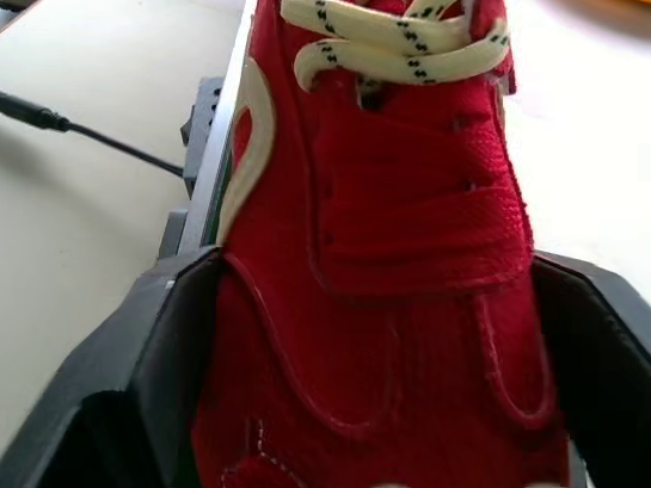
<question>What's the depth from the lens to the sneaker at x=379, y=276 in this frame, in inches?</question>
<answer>Around 3.0 in.</answer>
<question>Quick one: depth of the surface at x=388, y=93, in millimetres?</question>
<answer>Around 80 mm.</answer>
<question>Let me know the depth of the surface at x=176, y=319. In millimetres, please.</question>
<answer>Around 74 mm.</answer>
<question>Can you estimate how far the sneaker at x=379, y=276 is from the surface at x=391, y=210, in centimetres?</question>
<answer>Around 1.1 cm.</answer>
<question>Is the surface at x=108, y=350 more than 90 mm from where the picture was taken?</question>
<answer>No.</answer>
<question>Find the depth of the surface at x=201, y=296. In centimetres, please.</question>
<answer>Around 8.5 cm.</answer>
